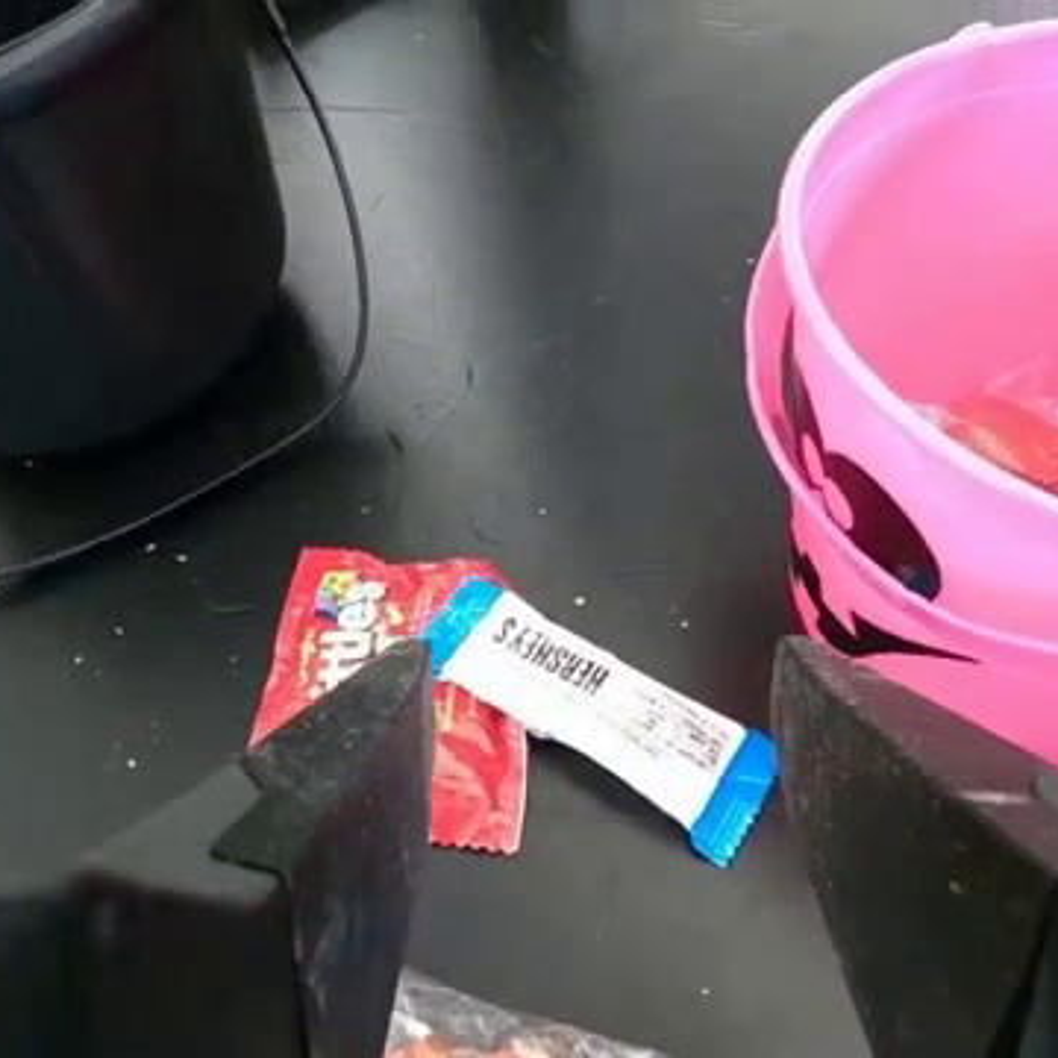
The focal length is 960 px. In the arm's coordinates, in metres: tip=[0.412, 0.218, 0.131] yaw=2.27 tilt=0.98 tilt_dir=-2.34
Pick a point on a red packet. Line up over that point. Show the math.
Red packet: pixel (310, 642)
Where the gripper would land: (661, 938)
Gap right in the picture ~ -0.089 m
Gap up in the picture ~ 0.075 m
Picture right, in the arm's axes = (cos(yaw), sin(yaw)) = (cos(2.27), sin(2.27)) = (-0.644, 0.765)
Picture up, in the arm's axes = (-sin(yaw), cos(yaw)) = (-0.765, -0.644)
Move = gap right * picture right + gap up * picture up = -0.089 * (-0.644, 0.765) + 0.075 * (-0.765, -0.644) = (0.000, -0.116) m
New position = tip + move = (0.412, 0.218) + (0.000, -0.116) = (0.412, 0.102) m
Distance to move = sqrt(0.000**2 + (-0.116)**2) = 0.116 m
Lined up to begin with (within 0.02 m)? 0.116 >= 0.02, so no
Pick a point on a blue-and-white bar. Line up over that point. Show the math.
Blue-and-white bar: pixel (609, 715)
Where the gripper would land: (661, 938)
Gap right in the picture ~ -0.008 m
Gap up in the picture ~ 0.048 m
Picture right, in the arm's axes = (cos(yaw), sin(yaw)) = (cos(2.27), sin(2.27)) = (-0.644, 0.765)
Picture up, in the arm's axes = (-sin(yaw), cos(yaw)) = (-0.765, -0.644)
Move = gap right * picture right + gap up * picture up = -0.008 * (-0.644, 0.765) + 0.048 * (-0.765, -0.644) = (-0.032, -0.037) m
New position = tip + move = (0.412, 0.218) + (-0.032, -0.037) = (0.380, 0.181) m
Distance to move = sqrt((-0.032)**2 + (-0.037)**2) = 0.049 m
Lined up to begin with (within 0.02 m)? 0.049 >= 0.02, so no
